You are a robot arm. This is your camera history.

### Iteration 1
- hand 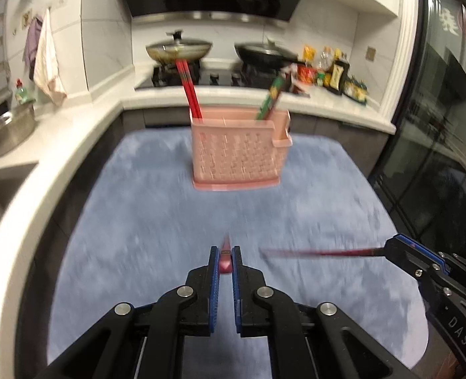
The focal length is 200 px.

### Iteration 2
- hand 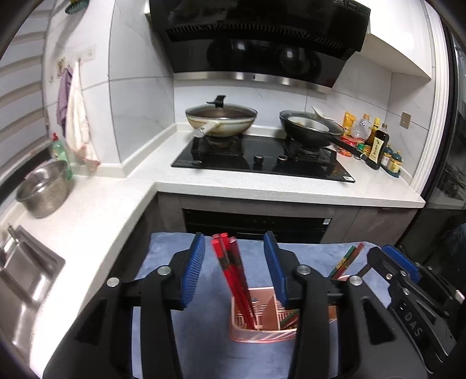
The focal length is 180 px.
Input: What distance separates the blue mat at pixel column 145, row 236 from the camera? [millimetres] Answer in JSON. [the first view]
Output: {"result_mm": 312}
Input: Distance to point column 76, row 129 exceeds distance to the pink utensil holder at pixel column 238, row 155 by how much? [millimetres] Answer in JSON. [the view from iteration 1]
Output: {"result_mm": 88}
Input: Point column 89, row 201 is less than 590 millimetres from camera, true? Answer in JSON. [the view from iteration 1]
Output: {"result": true}
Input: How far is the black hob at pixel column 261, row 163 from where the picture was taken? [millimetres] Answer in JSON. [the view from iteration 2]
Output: {"result_mm": 703}
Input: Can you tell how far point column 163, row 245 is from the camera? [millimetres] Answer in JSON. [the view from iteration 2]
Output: {"result_mm": 420}
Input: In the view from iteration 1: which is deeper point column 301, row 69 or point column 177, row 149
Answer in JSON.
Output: {"result": "point column 301, row 69"}
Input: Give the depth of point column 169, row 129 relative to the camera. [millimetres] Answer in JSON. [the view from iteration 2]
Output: {"result_mm": 934}
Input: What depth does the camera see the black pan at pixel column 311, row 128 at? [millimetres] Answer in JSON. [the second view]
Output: {"result_mm": 641}
